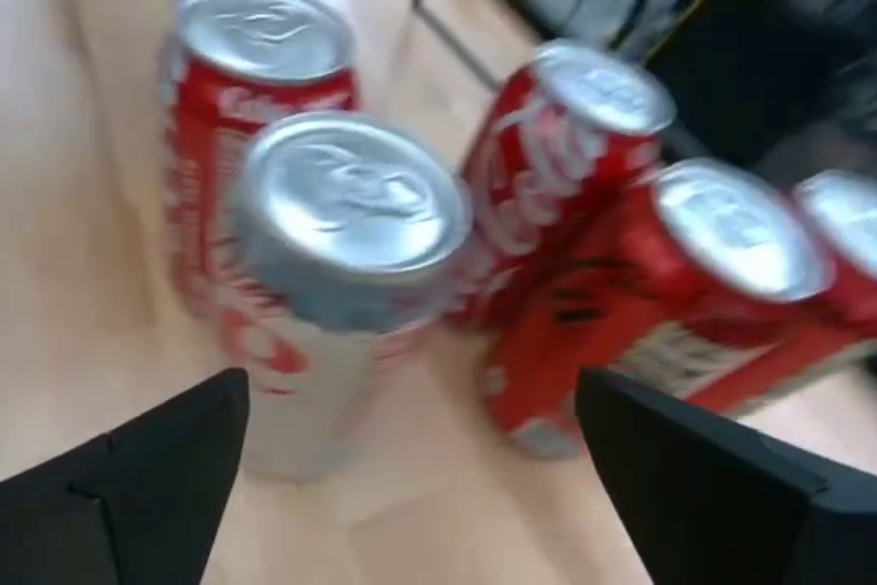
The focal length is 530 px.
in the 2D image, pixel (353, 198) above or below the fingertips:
above
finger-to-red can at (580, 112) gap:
0.121 metres
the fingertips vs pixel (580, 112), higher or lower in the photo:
lower
